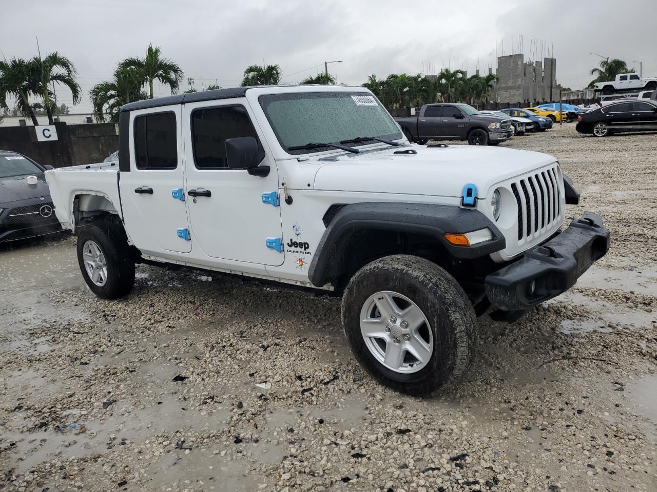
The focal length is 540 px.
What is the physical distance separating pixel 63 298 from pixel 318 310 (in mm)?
2971

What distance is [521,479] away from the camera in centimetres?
259

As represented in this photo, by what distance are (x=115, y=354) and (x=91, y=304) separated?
151 cm

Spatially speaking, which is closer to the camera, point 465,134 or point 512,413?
point 512,413

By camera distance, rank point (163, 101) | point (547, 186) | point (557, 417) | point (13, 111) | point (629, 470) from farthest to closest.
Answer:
point (13, 111), point (163, 101), point (547, 186), point (557, 417), point (629, 470)

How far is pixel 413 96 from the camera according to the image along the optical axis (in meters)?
41.9

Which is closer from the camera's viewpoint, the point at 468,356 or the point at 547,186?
the point at 468,356

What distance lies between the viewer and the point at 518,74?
260 ft

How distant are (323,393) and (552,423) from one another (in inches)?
54.7

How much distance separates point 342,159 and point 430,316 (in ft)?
4.48

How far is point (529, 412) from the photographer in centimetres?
315

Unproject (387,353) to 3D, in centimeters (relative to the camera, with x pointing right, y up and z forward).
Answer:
(37, -68, 337)

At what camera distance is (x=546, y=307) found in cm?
468

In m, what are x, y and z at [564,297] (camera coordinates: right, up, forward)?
(2.16, -0.47, 4.92)

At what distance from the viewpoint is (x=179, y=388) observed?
12.2 ft

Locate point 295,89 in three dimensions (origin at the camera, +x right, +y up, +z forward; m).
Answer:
(-0.26, 1.23, 4.23)

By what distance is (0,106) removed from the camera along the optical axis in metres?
21.1

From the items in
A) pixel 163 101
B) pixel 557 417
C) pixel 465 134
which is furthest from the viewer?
pixel 465 134

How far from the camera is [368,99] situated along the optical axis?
4.78 meters

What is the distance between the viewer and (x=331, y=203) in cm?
348

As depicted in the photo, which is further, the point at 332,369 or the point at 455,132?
the point at 455,132

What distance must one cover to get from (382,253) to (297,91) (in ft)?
4.88

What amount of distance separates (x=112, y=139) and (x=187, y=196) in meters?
15.6
